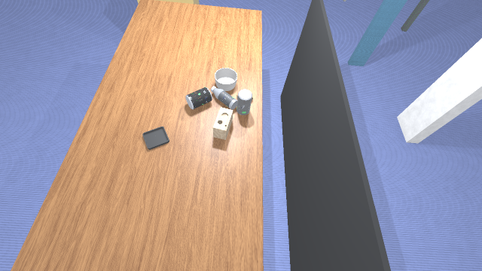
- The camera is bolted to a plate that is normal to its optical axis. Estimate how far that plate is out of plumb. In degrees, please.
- 58 deg
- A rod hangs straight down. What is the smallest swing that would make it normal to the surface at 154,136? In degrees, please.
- 0 deg
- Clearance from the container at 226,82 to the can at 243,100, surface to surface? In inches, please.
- 4.1 inches
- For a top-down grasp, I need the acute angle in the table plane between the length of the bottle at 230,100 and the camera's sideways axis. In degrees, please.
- 42 deg
